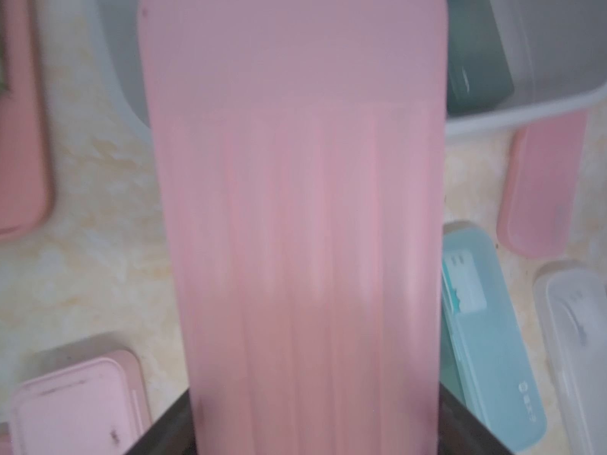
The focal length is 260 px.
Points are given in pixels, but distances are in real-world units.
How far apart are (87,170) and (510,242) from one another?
45.6 centimetres

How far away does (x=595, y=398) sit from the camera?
10.88 inches

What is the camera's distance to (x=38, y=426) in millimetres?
201

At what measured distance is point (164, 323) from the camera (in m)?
0.244

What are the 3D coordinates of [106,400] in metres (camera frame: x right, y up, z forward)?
(-0.163, -0.135, 0.208)

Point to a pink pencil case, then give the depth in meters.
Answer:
(298, 196), 0.060 meters

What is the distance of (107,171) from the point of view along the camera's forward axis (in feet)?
0.857

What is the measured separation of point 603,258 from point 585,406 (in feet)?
0.537

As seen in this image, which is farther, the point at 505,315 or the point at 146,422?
the point at 505,315

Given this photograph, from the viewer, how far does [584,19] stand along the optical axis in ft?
0.812

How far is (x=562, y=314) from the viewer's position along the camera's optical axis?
0.285 m

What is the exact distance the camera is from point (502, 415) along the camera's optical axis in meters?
0.249

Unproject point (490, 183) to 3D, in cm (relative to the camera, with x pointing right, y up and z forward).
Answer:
(22.2, 4.8, 30.1)

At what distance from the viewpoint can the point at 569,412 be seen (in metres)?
0.271

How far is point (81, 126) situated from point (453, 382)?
455mm

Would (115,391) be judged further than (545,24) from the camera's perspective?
No

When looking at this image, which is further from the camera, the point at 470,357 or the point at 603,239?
the point at 603,239

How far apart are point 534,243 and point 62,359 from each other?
502 millimetres
